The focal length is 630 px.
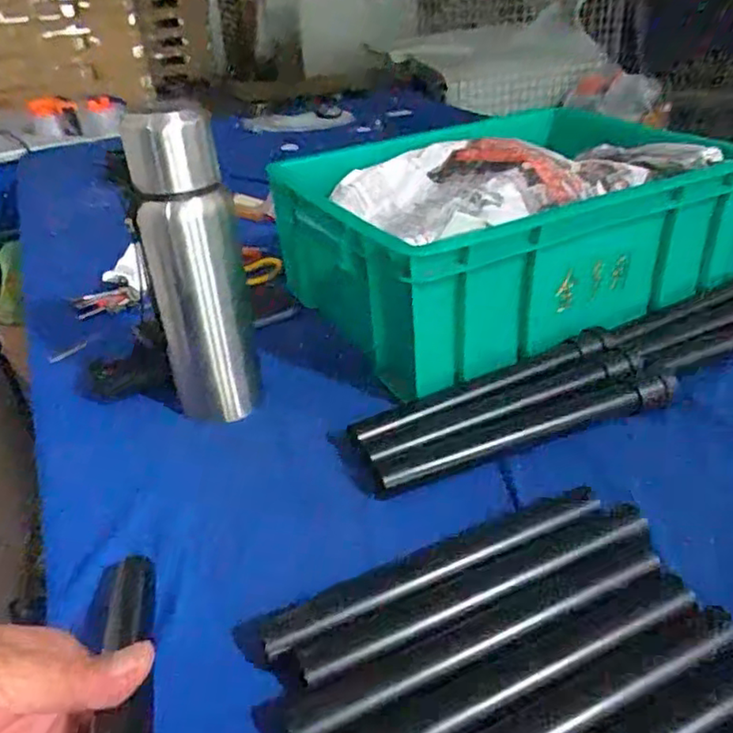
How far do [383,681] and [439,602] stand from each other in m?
0.05

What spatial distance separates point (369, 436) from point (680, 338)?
11.61 inches

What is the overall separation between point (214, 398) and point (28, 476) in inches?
39.93

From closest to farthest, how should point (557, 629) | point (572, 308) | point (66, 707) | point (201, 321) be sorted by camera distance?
point (66, 707)
point (557, 629)
point (201, 321)
point (572, 308)

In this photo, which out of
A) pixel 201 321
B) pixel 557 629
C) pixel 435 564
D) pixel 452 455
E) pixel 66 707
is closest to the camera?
pixel 66 707

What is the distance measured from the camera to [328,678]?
316mm

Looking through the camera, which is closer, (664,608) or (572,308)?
(664,608)

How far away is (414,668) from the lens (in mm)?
317

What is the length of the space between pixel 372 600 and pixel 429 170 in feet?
1.58

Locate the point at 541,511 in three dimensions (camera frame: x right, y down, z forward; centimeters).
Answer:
(11.1, 9.1, 40.1)

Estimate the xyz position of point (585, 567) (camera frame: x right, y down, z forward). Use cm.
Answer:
(12.4, 11.4, 36.0)

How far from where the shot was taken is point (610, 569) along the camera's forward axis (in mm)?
359

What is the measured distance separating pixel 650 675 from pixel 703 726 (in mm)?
28

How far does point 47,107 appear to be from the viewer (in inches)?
58.24

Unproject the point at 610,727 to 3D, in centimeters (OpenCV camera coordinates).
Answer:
(11.0, 16.3, 28.7)

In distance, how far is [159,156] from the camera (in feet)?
1.39

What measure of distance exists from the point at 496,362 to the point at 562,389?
65 mm

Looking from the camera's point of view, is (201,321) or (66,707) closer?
(66,707)

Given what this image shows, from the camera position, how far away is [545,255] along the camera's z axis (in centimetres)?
50.3

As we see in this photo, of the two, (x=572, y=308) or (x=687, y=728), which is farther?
(x=572, y=308)

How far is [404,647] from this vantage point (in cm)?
32.7

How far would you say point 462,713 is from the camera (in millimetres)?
298

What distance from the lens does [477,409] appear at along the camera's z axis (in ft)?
1.59
